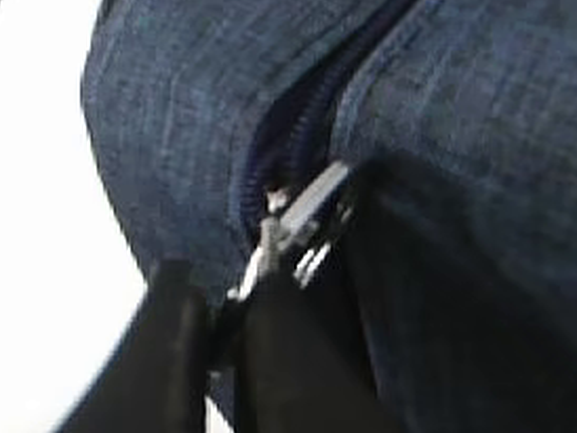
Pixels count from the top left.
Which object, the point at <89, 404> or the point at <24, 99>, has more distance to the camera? the point at <24, 99>
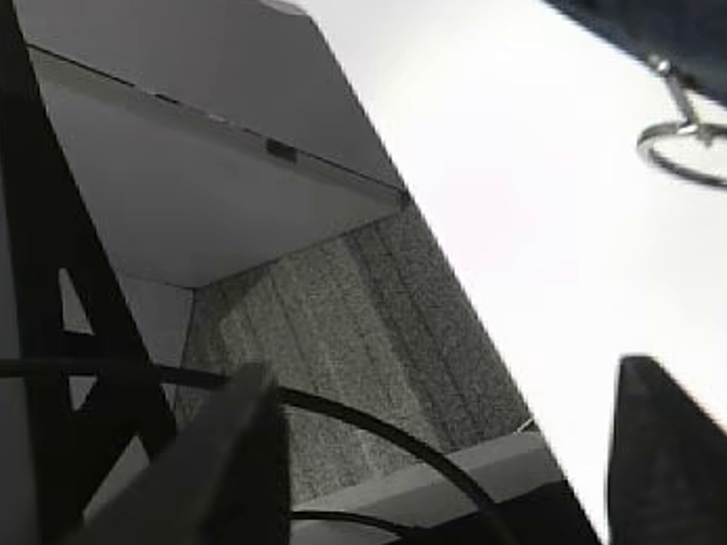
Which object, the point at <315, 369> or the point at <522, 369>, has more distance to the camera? the point at <315, 369>
